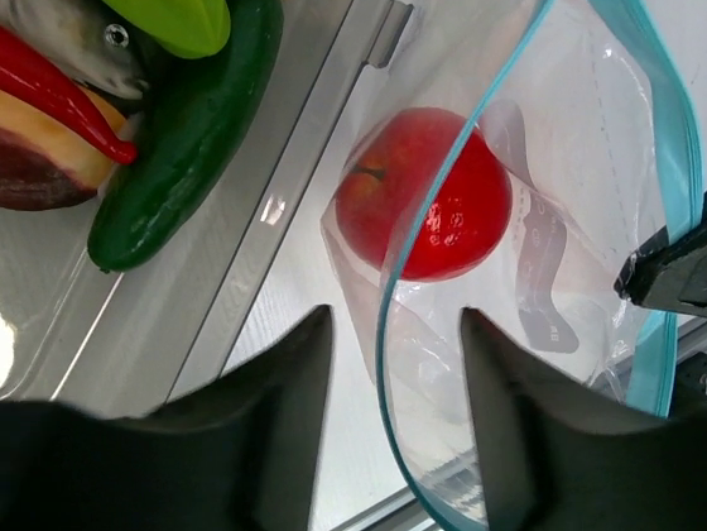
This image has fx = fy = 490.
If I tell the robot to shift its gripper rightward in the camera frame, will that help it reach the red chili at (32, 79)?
no
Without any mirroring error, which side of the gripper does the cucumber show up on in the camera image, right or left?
left
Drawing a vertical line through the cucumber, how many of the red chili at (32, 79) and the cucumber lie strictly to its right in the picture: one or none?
none
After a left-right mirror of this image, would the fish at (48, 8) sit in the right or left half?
right
